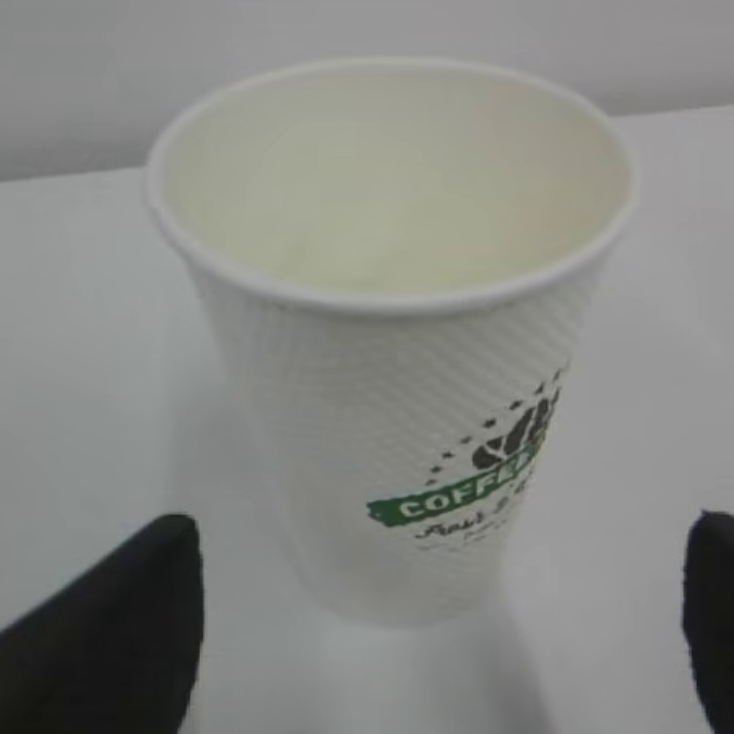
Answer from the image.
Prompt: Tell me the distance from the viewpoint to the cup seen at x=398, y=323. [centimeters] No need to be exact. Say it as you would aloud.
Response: Eleven centimetres

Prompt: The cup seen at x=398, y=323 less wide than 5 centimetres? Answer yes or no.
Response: No

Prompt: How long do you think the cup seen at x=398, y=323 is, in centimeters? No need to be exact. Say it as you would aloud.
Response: Ten centimetres

